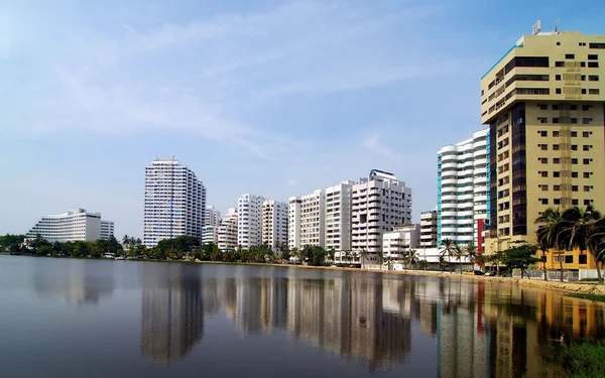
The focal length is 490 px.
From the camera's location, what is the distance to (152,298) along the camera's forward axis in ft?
169

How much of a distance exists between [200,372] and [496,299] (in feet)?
149

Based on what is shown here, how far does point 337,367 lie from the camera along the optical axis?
78.8 ft

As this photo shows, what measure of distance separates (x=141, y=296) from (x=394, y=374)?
124 feet

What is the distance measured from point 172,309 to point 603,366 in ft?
107

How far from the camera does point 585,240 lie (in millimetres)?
72125

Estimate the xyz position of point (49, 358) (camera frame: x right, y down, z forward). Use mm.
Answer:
(-12743, 8546, 24531)

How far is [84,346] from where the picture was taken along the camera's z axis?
1077 inches

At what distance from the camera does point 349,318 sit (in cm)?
4019

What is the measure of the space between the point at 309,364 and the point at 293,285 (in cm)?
5253

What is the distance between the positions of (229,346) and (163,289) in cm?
3725

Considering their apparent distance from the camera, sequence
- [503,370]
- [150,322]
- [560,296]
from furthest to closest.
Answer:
[560,296] → [150,322] → [503,370]

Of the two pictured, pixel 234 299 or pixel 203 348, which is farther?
pixel 234 299

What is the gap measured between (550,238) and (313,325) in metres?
58.4

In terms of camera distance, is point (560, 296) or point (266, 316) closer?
point (266, 316)

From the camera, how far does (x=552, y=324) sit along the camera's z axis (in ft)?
122

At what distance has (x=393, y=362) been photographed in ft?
82.8

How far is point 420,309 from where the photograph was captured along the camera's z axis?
4716cm

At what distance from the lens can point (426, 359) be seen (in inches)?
1021

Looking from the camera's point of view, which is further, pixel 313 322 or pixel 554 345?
pixel 313 322

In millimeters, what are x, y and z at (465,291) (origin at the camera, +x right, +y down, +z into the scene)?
(24238, 15308, 72375)

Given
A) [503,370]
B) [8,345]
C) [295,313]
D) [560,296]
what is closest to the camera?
[503,370]

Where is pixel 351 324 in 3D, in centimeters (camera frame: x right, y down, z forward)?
(372, 1027, 3697)
